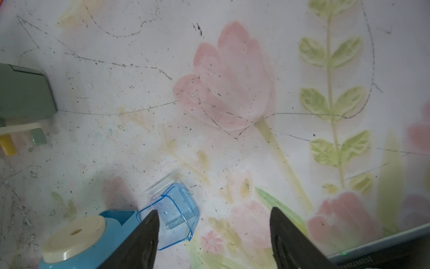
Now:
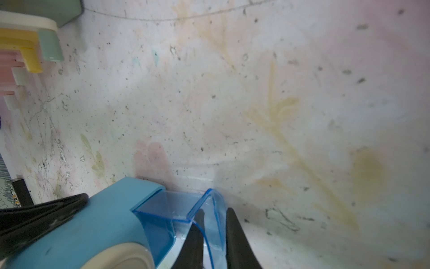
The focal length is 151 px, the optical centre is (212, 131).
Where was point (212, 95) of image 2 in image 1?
[143, 144]
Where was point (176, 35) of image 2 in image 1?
[120, 120]
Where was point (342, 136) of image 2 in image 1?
[192, 148]
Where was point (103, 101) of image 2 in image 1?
[74, 162]
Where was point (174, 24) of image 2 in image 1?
[119, 116]
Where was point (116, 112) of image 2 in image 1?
[86, 166]
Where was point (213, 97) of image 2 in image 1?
[144, 144]
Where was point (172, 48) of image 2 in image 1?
[119, 126]
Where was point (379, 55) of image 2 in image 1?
[191, 121]
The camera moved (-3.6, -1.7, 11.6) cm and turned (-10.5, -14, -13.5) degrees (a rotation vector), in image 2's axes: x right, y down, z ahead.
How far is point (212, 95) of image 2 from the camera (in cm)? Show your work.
Match in image 1: (143, 144)
Lens distortion: small
With the camera's turn undone = (143, 144) rotated by (10.5, 14, 13.5) degrees = (185, 105)
Shift in x = 185 - 212 = -27 px
Pixels from centre = 185 - 212 = -27 px
Depth = (focal length × move right - pixels from centre × move ahead) / shift = (151 × (-3.6) - (-27) × 11.6) / (-27) = (-543.6 - (-313.2)) / (-27) = -230.4 / (-27) = 8.5 cm
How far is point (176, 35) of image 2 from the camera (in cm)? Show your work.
Match in image 1: (120, 120)
Lens distortion: small, but non-square pixels can throw off triangulation
Depth ≈ 9.2 cm
